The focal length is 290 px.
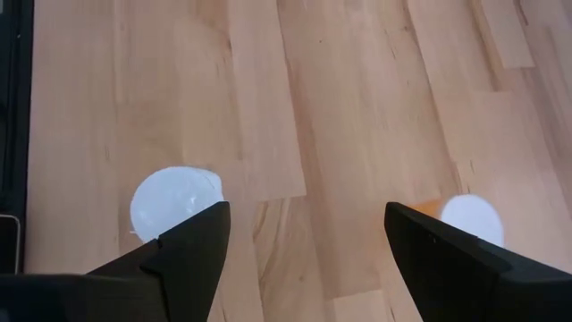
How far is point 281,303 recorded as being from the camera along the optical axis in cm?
20.8

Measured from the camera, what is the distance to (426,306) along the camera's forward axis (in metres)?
0.08

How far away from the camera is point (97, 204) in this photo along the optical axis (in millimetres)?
202

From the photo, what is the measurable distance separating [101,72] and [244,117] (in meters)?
0.12

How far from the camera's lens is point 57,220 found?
19.5 cm

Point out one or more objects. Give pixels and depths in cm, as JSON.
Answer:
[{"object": "white cap", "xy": [174, 201], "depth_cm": 13.2}, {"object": "orange bottle", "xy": [472, 219], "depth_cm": 17.7}]

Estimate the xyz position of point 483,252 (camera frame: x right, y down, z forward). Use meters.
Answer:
(0.046, 0.021, 0.067)

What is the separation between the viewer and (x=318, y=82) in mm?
256

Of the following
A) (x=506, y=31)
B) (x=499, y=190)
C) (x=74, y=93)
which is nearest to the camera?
(x=74, y=93)

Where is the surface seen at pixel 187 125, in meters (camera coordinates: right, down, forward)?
(-0.077, -0.029, 0.227)

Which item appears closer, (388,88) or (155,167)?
(155,167)

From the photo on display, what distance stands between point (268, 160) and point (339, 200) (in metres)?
0.07

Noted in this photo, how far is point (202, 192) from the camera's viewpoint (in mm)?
136

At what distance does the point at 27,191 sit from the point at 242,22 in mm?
209

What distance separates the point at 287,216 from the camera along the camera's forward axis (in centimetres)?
22.3

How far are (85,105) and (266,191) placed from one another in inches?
5.99

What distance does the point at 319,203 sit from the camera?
0.23 meters
